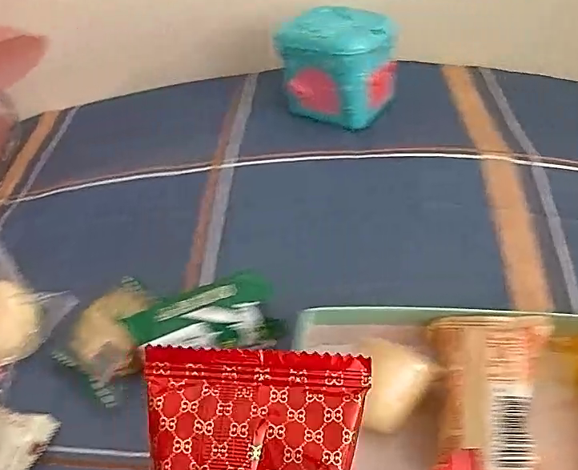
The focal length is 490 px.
Input: The spot at 459,371 — depth? I need it in mm. A rough figure will do.
Output: about 203mm
Input: I need the actual distance from the spot at 80,303 to the spot at 508,99, not the on-screen one. I need it in mm. A rough figure will do.
Output: about 406mm
Input: Is the spot at 375,184 nearer the camera than the spot at 508,99, or is it the reverse?
Output: the spot at 375,184
Input: Is it the case that the spot at 80,303 lies farther from the camera than the spot at 142,49?
Output: no
Input: Which one's nearer, the spot at 84,305 or the spot at 409,42?
Output: the spot at 84,305
